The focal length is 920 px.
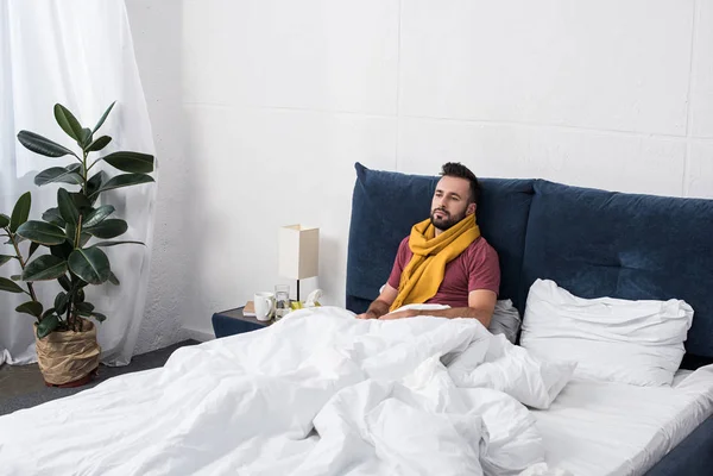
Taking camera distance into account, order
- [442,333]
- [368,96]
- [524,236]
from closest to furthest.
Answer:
[442,333]
[524,236]
[368,96]

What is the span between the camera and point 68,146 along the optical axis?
4.66 metres

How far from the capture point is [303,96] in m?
4.56

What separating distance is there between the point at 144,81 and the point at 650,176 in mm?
2691

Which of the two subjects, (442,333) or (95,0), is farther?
(95,0)

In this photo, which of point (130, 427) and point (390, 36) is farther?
point (390, 36)

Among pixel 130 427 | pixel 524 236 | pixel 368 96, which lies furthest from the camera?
pixel 368 96

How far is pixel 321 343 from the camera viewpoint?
10.2 feet

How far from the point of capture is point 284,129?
4.66m

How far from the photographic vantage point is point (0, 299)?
464 cm

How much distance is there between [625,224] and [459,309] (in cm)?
69

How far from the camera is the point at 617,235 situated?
3334 millimetres

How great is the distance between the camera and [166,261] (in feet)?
16.8

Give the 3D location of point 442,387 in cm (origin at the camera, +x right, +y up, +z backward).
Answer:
(25, -43, -263)

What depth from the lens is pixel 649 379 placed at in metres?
3.13

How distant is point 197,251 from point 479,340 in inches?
97.9

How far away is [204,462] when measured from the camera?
2293mm

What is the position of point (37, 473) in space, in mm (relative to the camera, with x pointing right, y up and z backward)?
(-799, -588, -2305)

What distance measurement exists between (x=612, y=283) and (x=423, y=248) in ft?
2.48

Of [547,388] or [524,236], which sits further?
[524,236]

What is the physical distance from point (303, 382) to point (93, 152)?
8.25ft

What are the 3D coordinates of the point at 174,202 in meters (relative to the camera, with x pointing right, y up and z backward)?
(-1.01, 0.19, -5.09)

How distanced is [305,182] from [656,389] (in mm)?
2127
